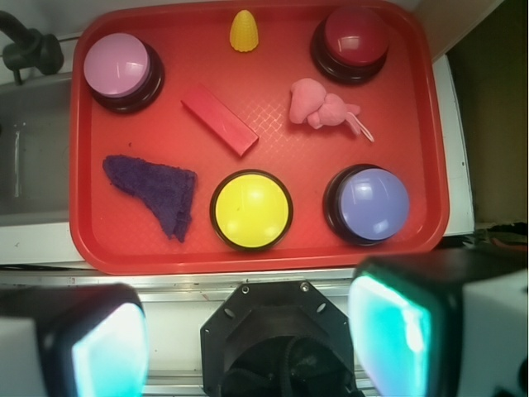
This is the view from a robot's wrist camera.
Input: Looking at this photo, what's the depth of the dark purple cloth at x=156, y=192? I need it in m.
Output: Looks like 0.304 m.
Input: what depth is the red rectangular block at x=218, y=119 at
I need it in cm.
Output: Approximately 30.4 cm.
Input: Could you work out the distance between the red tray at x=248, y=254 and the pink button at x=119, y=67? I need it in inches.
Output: They're about 9.9 in apart.
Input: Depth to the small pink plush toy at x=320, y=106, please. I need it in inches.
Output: I'd estimate 10.9 in.
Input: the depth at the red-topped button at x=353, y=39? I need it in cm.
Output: Around 28.3 cm.
